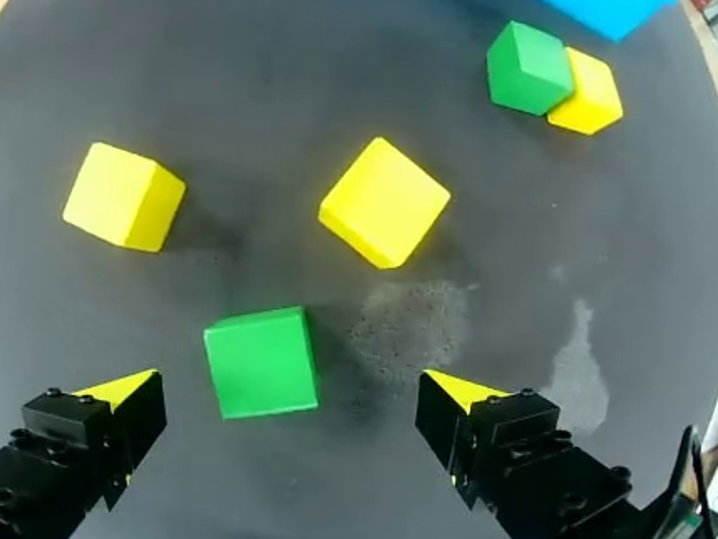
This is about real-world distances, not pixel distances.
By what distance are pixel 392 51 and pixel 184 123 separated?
95 mm

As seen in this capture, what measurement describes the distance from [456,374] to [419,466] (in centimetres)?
4.1

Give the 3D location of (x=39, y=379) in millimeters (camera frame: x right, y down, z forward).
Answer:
(-148, 56, 111)

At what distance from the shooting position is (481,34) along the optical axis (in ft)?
0.457

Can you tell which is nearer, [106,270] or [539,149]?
[106,270]

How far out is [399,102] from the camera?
0.133 meters

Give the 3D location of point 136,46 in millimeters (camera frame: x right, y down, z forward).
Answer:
(-105, -111, 122)

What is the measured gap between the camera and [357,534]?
124mm

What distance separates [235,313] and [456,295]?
8.3cm

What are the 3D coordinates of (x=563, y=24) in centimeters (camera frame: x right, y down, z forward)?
(12.9, -14.0, 14.7)

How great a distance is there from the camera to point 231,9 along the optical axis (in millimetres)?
128

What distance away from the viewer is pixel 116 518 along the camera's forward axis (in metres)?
0.111

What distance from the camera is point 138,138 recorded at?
12.2 cm

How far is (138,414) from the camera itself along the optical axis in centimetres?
8.1

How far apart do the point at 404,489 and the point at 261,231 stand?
12.0cm

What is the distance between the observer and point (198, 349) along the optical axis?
0.121 metres

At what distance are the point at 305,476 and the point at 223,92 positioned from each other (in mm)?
161

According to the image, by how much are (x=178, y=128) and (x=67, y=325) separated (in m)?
0.100

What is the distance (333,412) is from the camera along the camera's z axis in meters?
0.126
